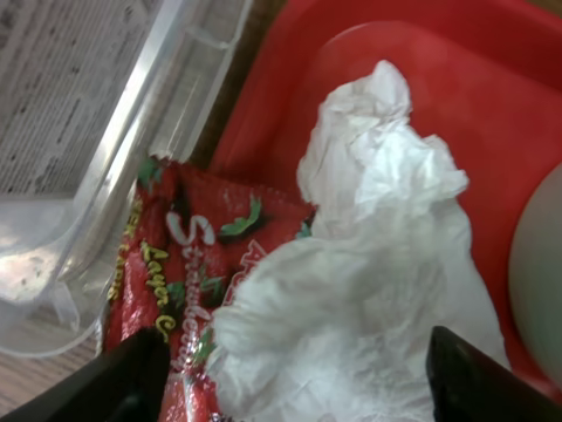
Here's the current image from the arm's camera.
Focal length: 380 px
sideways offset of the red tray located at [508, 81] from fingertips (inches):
3.1 to the right
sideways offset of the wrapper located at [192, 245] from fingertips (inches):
1.2 to the left
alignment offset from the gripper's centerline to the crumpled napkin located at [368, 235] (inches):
0.8 to the right, then 0.8 up
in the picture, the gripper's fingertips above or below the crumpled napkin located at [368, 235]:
below
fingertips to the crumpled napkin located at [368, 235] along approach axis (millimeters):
21
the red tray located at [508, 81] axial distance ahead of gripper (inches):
3.1
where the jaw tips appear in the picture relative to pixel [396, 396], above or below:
above
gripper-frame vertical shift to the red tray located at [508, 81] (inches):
2.1 up
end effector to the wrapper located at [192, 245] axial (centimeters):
2.4
